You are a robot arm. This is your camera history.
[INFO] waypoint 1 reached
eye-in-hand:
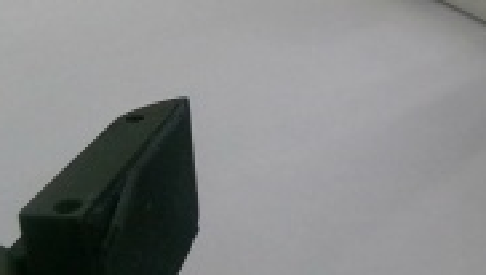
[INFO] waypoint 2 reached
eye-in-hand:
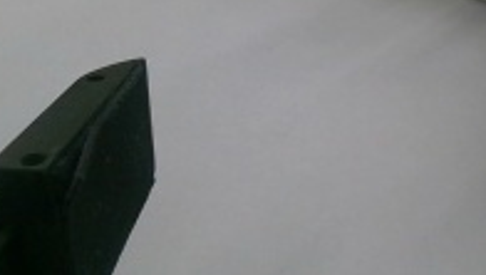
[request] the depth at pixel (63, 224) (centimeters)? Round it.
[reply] 7 centimetres
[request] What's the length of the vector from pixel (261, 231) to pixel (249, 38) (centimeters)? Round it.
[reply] 13 centimetres
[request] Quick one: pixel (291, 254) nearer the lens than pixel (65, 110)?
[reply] no
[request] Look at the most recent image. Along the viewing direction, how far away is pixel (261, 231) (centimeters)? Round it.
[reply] 21 centimetres
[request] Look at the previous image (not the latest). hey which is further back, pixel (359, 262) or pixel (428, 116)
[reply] pixel (428, 116)
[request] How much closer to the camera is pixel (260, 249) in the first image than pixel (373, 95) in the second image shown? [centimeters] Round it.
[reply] 5 centimetres
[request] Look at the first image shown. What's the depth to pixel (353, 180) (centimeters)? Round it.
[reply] 25 centimetres
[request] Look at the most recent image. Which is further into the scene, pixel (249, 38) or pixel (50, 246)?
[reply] pixel (249, 38)
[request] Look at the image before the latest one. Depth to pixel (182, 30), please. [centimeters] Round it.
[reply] 34 centimetres
